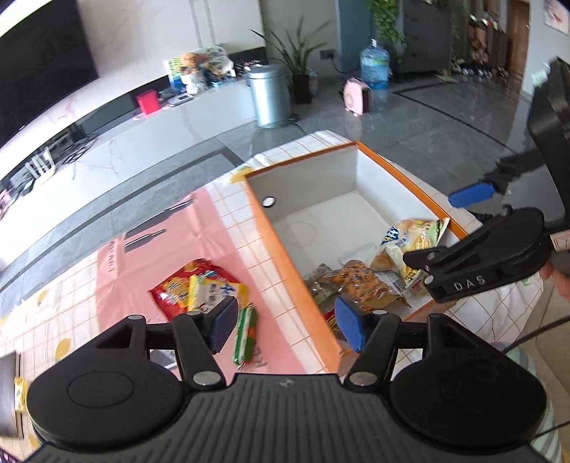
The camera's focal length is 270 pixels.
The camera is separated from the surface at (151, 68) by 129cm.
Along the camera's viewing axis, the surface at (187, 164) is 145cm out.
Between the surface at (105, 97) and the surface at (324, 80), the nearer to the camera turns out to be the surface at (105, 97).
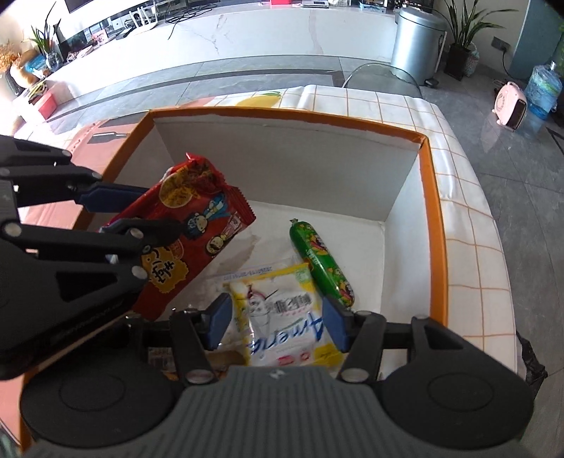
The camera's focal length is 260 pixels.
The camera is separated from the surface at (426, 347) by 6cm.
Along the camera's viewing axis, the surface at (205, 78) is 117cm out.
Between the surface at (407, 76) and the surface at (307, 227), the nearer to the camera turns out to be the surface at (307, 227).
